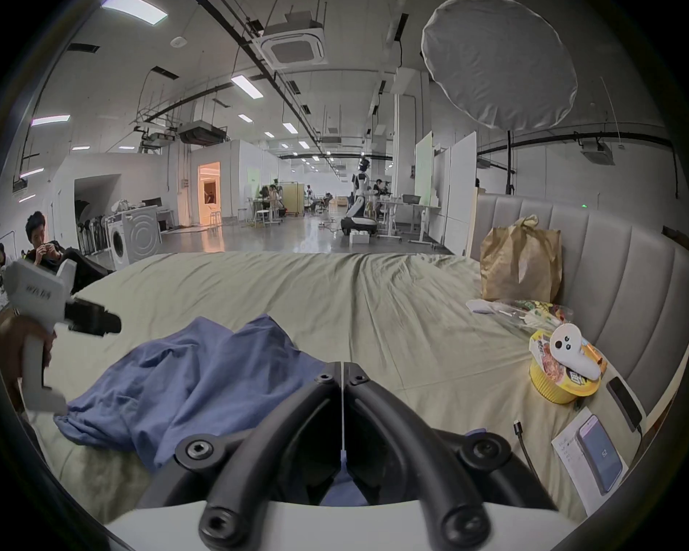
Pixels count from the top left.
- Give an estimate of the distance between the surface at (402, 379) and the surface at (297, 315). [millimetres] Digits only.
= 267
- Give an estimate of the distance between the surface at (453, 149) and the brown paper bag seen at (519, 262). [millimetres] Digits only.
= 3104
- Give an estimate of the distance between the surface at (463, 408) and the surface at (466, 343). [millimetres] Digits only.
= 167
- Give an estimate of the distance between the surface at (232, 269) and the surface at (326, 213). [millimetres] Digits only.
= 6433
- Looking at this photo, is the brown paper bag seen at (519, 262) or the surface at (466, 343) farther from where the picture was taken?
= brown paper bag seen at (519, 262)
- Along the viewing direction, how far away is the surface at (297, 315) (millimetres)? Digits only.
= 457
- distance from camera to the surface at (463, 408) (millimetres)? Digits only.
= 226
